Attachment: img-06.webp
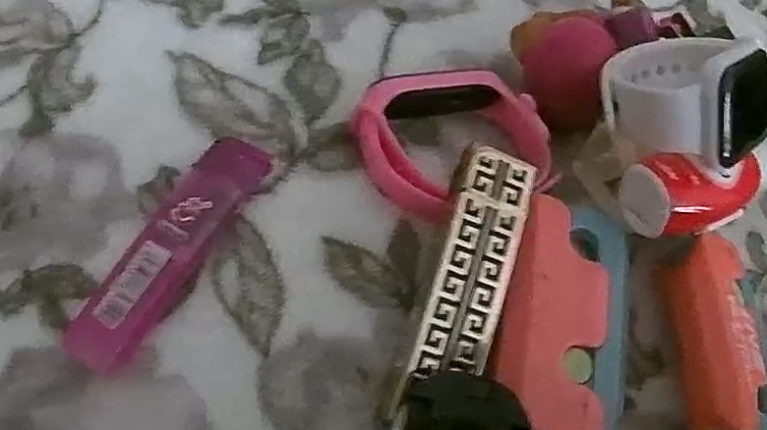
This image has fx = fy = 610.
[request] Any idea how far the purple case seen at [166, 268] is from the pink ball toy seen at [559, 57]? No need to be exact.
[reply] 14 cm
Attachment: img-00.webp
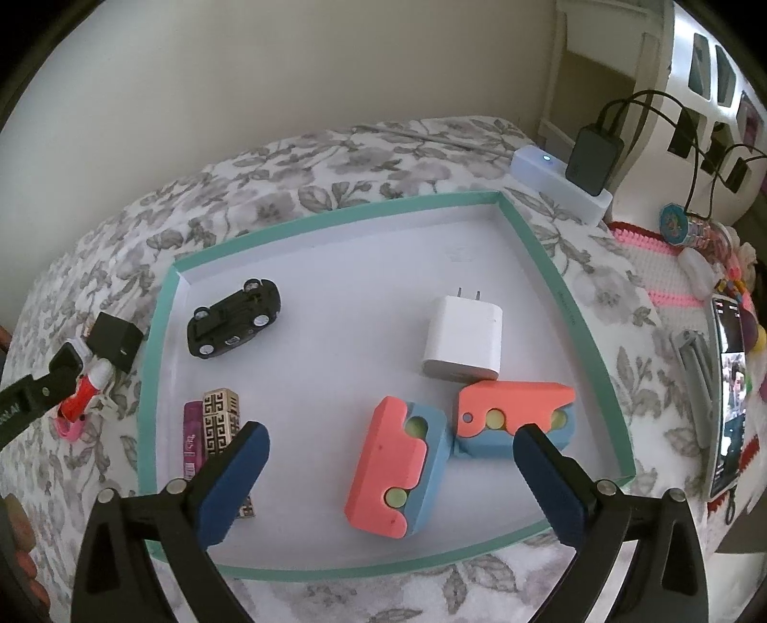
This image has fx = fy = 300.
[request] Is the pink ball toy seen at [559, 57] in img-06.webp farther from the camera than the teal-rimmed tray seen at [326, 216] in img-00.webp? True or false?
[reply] False
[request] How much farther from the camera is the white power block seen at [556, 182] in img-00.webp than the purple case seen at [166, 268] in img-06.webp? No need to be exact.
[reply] 7 cm
